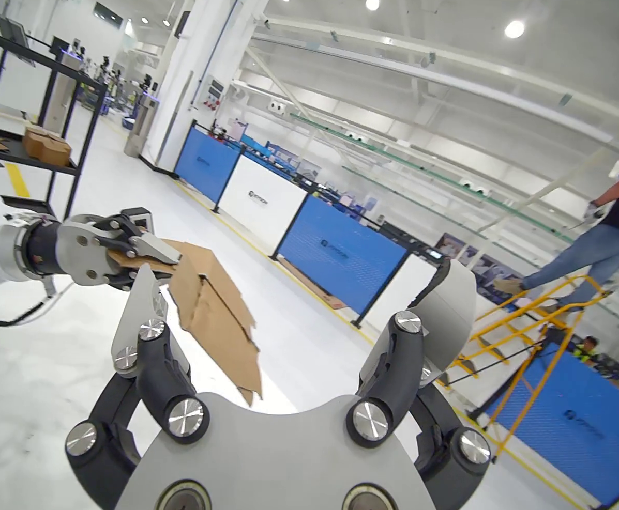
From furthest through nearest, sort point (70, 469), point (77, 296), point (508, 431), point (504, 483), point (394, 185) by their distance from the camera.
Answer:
point (394, 185)
point (508, 431)
point (504, 483)
point (77, 296)
point (70, 469)

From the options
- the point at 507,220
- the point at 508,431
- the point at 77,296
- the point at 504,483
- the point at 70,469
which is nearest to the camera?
the point at 70,469

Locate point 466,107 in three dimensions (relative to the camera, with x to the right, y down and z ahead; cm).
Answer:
(262.9, -248.6, 415.0)

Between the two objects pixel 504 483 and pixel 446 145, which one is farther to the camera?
pixel 446 145

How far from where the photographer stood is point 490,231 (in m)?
4.12

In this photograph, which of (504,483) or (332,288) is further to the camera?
(332,288)

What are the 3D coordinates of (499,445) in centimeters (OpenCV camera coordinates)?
(163.6, 164.9, 211.6)

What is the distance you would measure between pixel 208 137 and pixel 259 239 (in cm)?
168.3

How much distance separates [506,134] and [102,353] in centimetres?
555.5

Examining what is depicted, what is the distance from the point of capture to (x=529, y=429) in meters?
2.32

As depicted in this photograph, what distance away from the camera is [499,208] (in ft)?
13.32

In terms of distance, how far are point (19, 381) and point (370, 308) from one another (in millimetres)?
2894

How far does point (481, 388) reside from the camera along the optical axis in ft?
8.24

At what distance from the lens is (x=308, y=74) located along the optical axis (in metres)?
4.92

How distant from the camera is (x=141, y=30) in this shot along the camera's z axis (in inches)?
173.69

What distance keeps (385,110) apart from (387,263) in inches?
133.14

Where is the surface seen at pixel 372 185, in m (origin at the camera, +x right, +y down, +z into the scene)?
(1.157, -1.346, 4.903)

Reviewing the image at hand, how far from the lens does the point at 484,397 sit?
2.50 meters

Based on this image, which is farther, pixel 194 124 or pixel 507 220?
pixel 507 220

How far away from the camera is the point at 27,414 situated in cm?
28.4

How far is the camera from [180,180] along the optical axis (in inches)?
145.66

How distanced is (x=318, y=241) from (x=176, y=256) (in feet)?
9.54

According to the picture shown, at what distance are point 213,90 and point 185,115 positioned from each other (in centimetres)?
53.1
